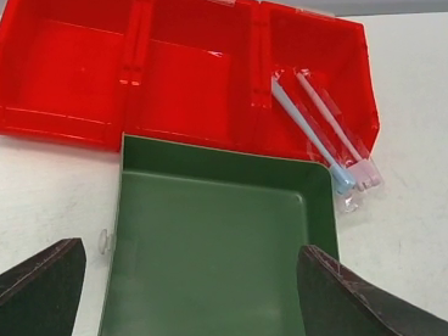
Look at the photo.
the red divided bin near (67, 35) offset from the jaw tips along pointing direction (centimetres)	37.9
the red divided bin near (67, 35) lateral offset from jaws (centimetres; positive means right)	-14.9
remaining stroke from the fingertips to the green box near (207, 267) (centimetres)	15.2
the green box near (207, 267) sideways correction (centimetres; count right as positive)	0.5
